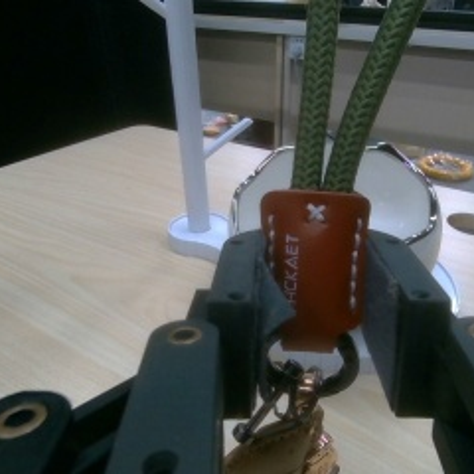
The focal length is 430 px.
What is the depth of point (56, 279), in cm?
34.4
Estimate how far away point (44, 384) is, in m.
0.25
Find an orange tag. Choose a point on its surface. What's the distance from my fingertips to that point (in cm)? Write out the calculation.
Where the fingertips would meet: at (305, 261), depth ≈ 11.2 cm
Orange tag: at (315, 222), depth ≈ 7.6 cm
Forward = object depth − fingertip depth = 7.6 − 11.2 = -3.6 cm
Right of the fingertips ≈ -0.1 cm
Down from the fingertips ≈ -0.9 cm
Distance = √(forward² + right² + down²) = √((-3.6)² + (-0.1)² + (-0.9)²) = 3.7 cm
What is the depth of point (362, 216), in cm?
7.7
